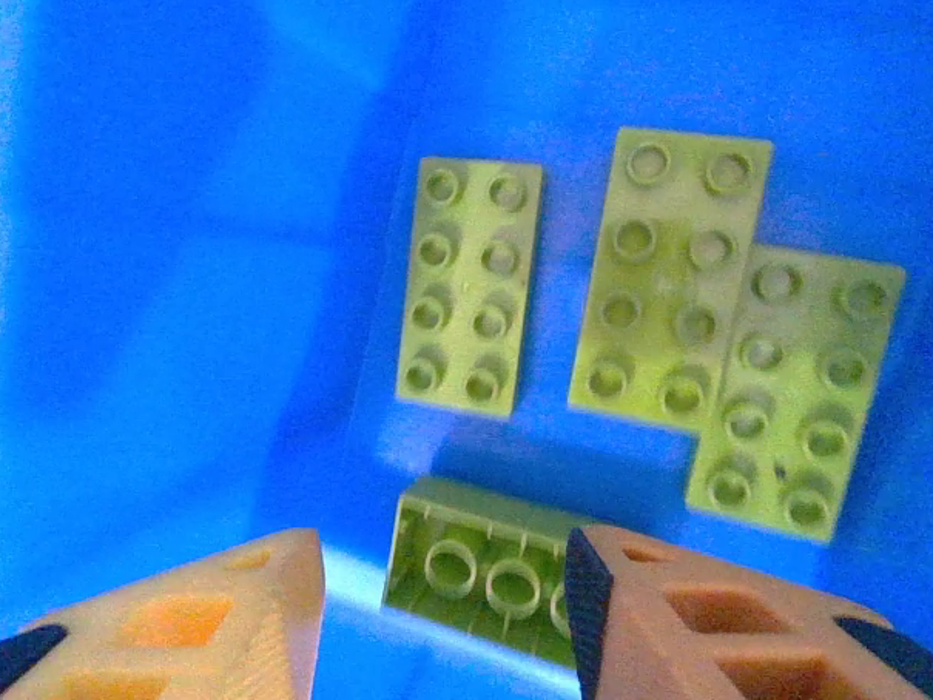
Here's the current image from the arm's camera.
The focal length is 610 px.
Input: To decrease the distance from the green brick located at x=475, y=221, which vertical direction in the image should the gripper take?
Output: Up.
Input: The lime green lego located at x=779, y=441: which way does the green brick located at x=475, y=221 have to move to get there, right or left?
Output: Right.
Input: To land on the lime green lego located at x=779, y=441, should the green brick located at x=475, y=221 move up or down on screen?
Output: Down.
